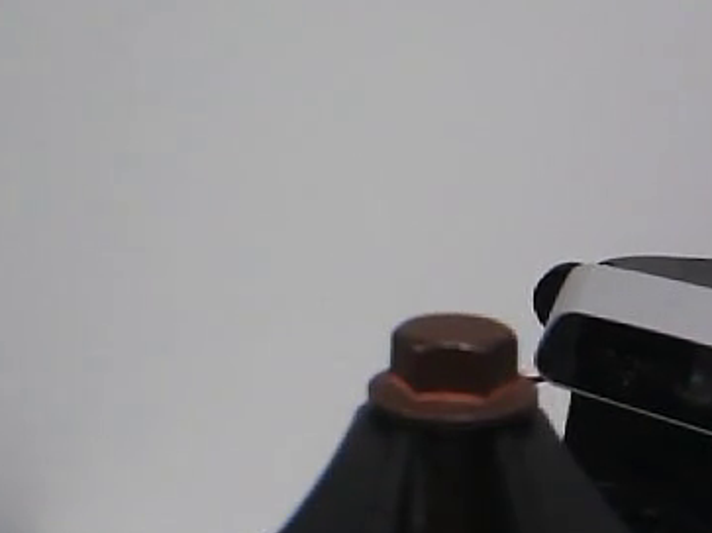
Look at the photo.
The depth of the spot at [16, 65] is 753mm.
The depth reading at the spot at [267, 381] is 781mm.
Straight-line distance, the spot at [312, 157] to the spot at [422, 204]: 89mm.
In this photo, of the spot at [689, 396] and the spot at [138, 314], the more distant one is the spot at [138, 314].
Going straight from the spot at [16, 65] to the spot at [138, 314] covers 212mm.
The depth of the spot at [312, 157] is 718mm.
